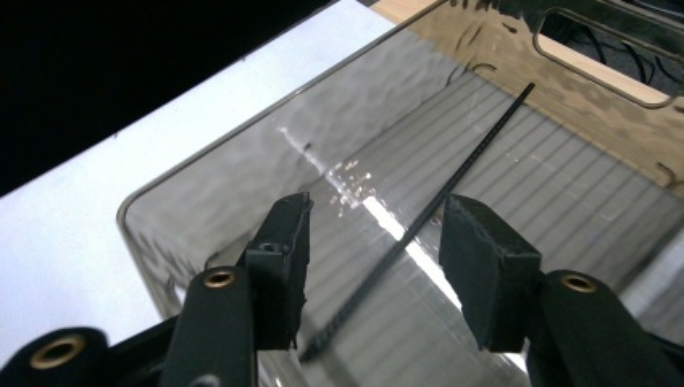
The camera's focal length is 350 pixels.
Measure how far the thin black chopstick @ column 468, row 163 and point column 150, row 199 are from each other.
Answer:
18.5 cm.
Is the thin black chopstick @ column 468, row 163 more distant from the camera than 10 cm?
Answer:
Yes.
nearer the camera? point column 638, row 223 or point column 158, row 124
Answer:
Point column 638, row 223.
